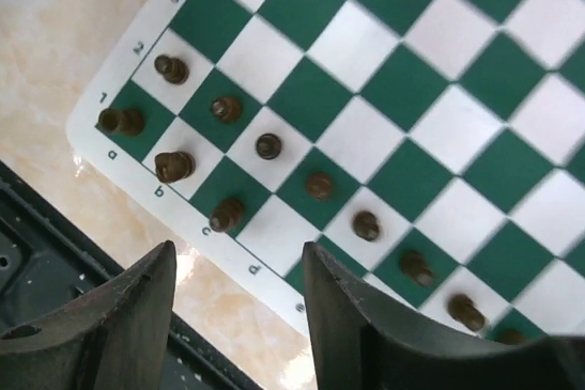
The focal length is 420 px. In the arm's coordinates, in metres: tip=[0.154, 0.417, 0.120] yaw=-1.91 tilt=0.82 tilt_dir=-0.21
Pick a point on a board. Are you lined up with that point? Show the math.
Board: at (415, 65)
Going straight down, the gripper lands at: (264, 218)
Gap right in the picture ≈ 0.083 m
Gap up in the picture ≈ 0.089 m
Picture right, in the arm's axes = (cos(yaw), sin(yaw)) = (cos(-1.91), sin(-1.91)) = (-0.333, -0.943)
Picture up, in the arm's axes = (-sin(yaw), cos(yaw)) = (0.943, -0.333)
Move = gap right × picture right + gap up × picture up = 0.083 × (-0.333, -0.943) + 0.089 × (0.943, -0.333) = (0.056, -0.108) m
New position = tip + move = (0.154, 0.417) + (0.056, -0.108) = (0.210, 0.309) m
Length of the move = √(0.056² + (-0.108)²) = 0.122 m
Lined up (within 0.02 m)? 0.122 ≥ 0.02, so no
